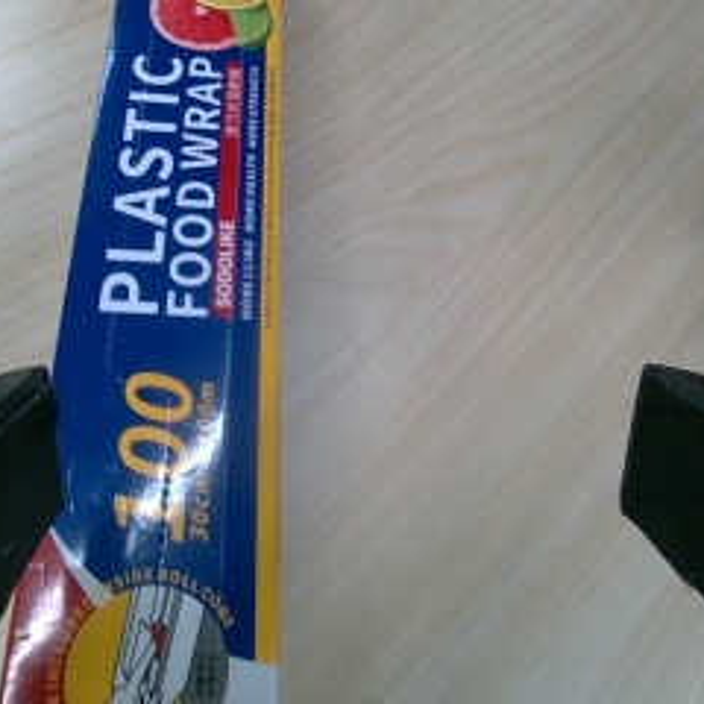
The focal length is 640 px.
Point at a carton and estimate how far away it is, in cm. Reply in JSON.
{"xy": [148, 594], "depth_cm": 12.2}
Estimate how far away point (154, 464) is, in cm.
13.3
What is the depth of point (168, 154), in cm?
16.8
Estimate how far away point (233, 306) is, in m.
0.151
